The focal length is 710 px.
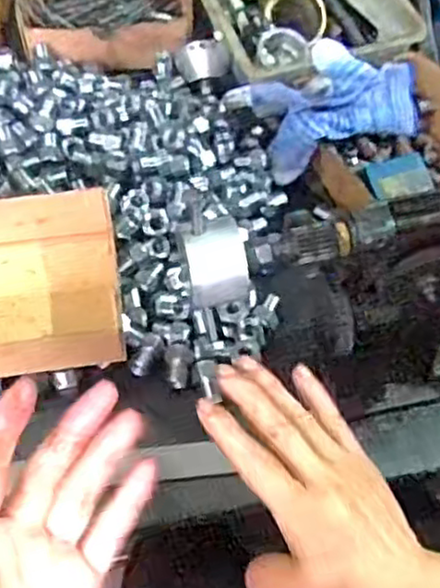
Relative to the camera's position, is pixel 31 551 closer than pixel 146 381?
Yes

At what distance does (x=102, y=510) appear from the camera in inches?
11.67

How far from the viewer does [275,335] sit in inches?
21.29

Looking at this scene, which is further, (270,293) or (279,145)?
(279,145)

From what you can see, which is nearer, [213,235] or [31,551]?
[31,551]

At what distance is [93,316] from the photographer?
49.8 cm

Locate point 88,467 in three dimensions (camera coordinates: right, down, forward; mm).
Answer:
(-55, 73, 290)

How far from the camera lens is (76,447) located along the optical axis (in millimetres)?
294

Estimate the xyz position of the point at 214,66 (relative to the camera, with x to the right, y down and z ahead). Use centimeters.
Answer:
(-0.6, -21.5, 68.9)

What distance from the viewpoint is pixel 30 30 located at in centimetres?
68.9

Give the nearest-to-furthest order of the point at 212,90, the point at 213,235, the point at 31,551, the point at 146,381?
the point at 31,551, the point at 146,381, the point at 213,235, the point at 212,90

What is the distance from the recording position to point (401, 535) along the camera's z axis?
1.194ft

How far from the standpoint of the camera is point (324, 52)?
1.978 ft

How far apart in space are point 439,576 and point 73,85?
513 millimetres

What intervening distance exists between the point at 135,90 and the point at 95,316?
26.8 centimetres

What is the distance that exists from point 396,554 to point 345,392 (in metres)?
0.169

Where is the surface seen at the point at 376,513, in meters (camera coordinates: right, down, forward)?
(0.079, 0.112, 0.358)

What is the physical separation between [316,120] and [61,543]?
432 mm

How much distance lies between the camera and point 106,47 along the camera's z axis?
27.49 inches

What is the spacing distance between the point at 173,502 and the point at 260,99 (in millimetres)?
361

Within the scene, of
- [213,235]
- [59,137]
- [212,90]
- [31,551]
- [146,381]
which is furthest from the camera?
[212,90]

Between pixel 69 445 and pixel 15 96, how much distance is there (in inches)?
17.56

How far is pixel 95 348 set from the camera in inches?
18.90
